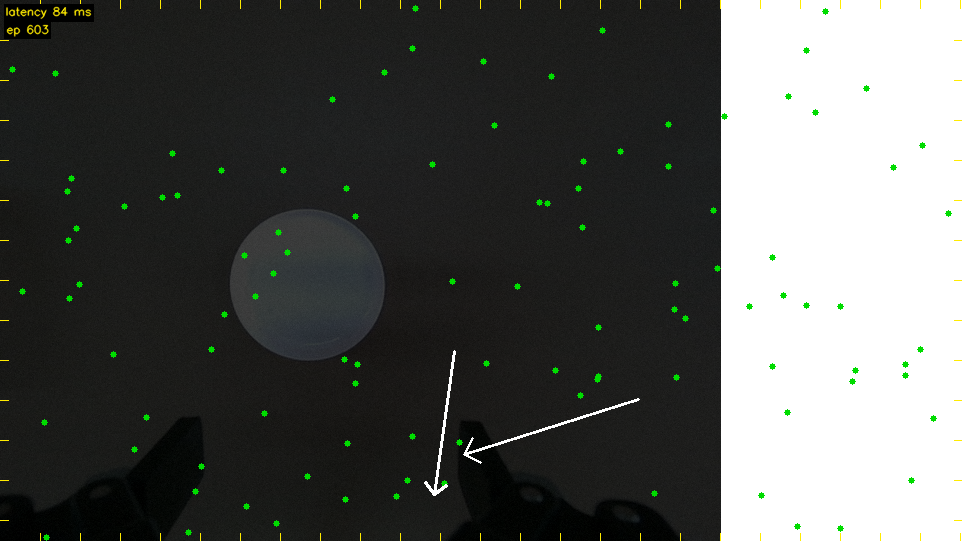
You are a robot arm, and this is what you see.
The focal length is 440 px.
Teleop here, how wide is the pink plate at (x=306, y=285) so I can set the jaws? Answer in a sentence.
The physical width of the pink plate at (x=306, y=285) comes out to 187 millimeters.
